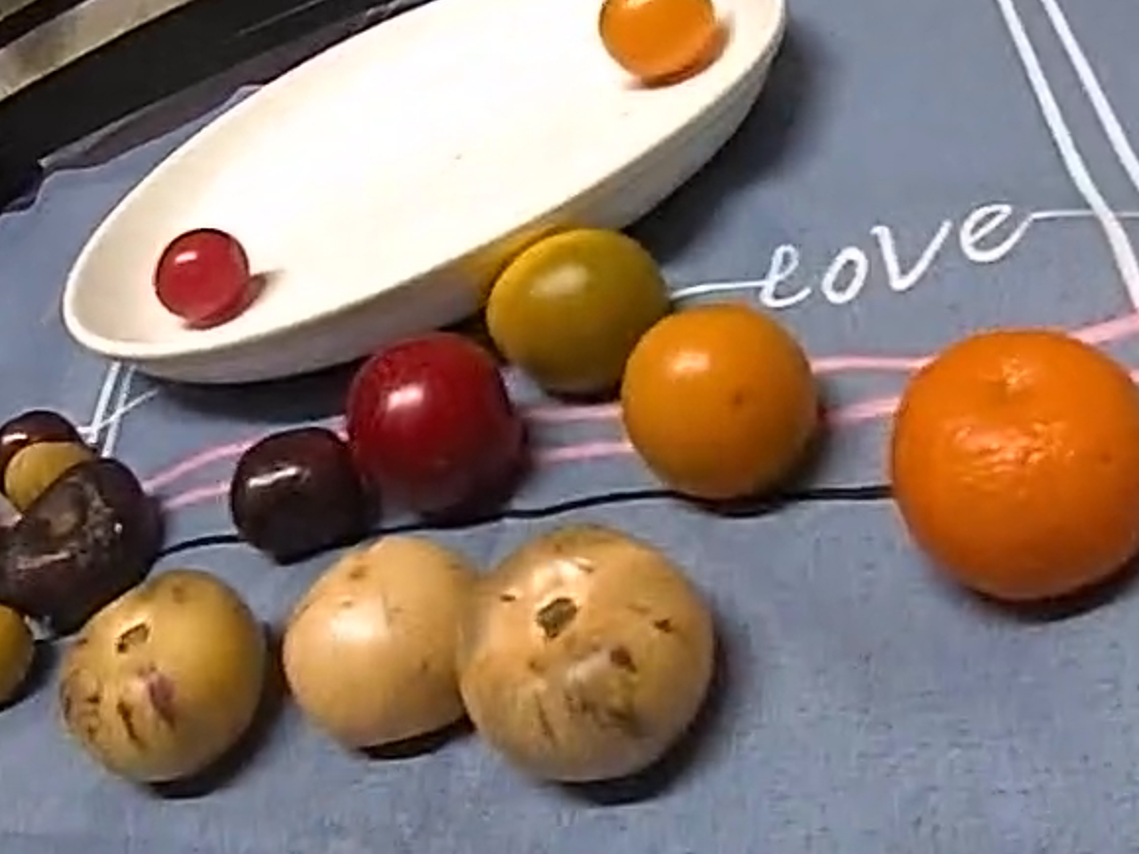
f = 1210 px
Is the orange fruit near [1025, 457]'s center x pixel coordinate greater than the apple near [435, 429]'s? yes
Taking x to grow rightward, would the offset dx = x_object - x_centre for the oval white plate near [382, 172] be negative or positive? negative
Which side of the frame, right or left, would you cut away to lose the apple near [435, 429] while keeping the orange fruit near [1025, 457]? left
